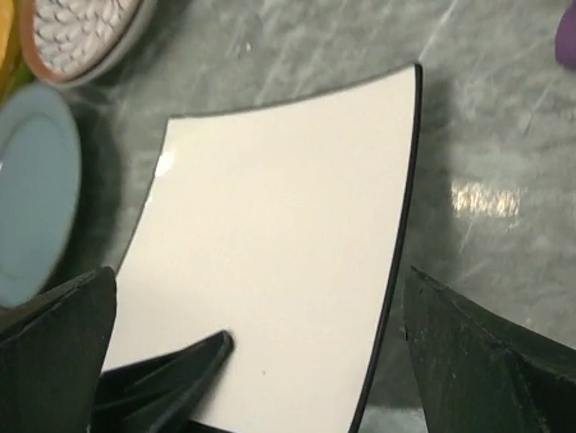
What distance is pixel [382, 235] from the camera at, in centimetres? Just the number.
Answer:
25.6
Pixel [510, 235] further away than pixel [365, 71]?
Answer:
no
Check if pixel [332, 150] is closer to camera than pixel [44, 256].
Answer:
yes
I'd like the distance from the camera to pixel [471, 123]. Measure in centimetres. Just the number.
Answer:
28.2
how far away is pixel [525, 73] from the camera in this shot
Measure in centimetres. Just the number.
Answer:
27.0
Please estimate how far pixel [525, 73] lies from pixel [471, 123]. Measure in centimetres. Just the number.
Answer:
3.7
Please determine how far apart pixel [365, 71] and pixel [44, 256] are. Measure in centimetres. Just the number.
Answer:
33.3
